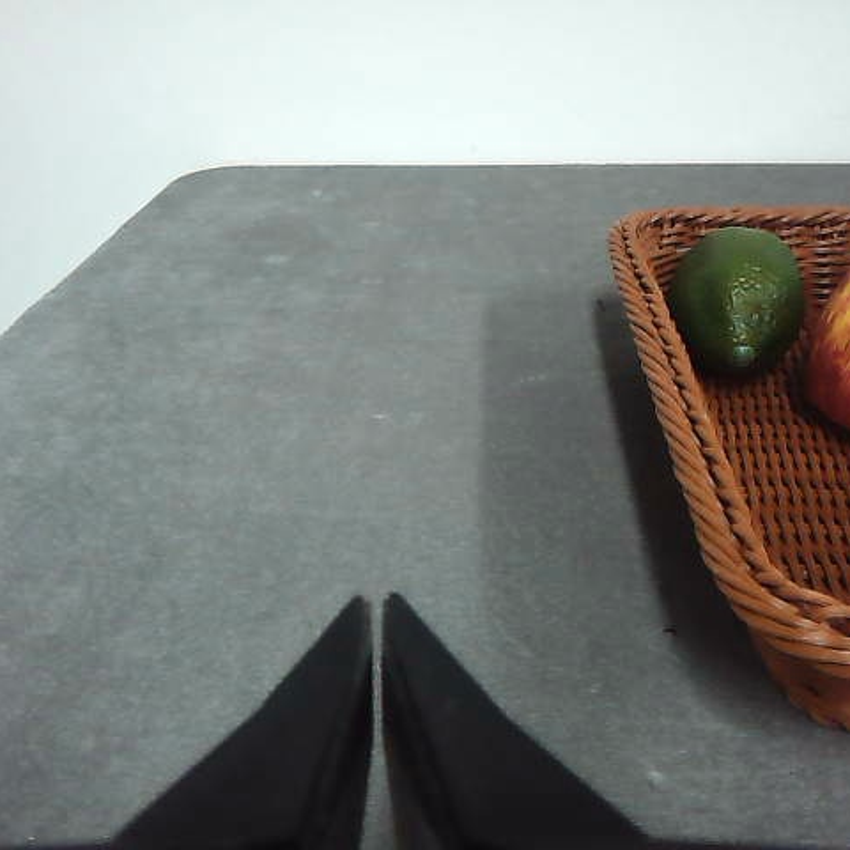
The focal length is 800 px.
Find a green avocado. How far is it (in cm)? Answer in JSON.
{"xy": [737, 296], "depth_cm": 34.4}
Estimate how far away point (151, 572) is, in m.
0.293
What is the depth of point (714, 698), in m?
0.242
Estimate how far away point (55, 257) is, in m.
0.782
